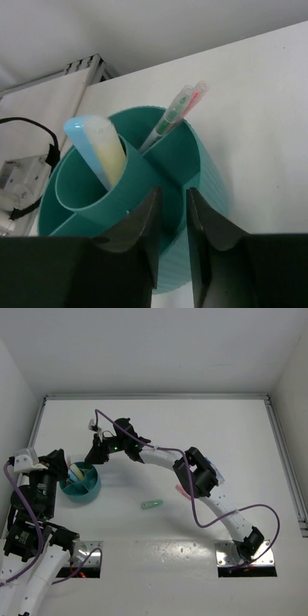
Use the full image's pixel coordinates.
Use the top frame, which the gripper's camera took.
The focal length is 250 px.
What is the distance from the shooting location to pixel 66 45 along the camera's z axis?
21.86 inches

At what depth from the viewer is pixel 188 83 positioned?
0.363 metres

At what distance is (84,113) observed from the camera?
0.452 meters

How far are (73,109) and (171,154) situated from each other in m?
0.309

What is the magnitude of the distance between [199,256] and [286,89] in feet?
0.876

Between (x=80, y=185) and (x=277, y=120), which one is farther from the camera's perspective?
(x=277, y=120)

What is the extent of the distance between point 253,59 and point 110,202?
0.275m

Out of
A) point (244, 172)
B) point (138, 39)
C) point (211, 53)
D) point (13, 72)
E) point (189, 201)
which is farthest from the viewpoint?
point (13, 72)

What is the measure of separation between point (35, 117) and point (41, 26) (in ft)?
0.614

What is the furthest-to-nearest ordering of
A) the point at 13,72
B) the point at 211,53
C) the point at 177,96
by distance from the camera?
the point at 13,72 → the point at 211,53 → the point at 177,96

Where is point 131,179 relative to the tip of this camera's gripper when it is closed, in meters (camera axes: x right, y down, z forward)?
(-0.027, -0.006, 0.026)

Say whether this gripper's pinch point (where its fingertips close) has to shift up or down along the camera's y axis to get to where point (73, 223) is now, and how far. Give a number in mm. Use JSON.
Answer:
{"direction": "down", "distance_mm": 32}

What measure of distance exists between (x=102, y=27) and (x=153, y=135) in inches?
15.45

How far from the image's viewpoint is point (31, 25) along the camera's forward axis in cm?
53.4

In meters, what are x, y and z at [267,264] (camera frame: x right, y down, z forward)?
(0.014, 0.014, 0.030)

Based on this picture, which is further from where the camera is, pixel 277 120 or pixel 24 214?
pixel 24 214

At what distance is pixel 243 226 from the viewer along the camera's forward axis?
22.4cm

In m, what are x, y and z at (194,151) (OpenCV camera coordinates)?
(0.034, -0.002, 0.209)

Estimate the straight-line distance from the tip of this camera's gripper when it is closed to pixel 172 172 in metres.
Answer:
0.077

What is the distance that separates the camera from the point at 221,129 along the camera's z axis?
0.959ft

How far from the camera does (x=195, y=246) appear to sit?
0.088 m

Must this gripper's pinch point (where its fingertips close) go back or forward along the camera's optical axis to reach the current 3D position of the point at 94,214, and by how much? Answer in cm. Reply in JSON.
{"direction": "forward", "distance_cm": 2.3}

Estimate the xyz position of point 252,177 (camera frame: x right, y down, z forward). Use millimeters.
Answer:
(99, 23, 244)

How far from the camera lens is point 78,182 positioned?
8.12 inches

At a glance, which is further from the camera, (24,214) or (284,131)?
(24,214)

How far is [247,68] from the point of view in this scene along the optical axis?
1.058 feet

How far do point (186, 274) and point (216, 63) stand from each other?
0.941 ft
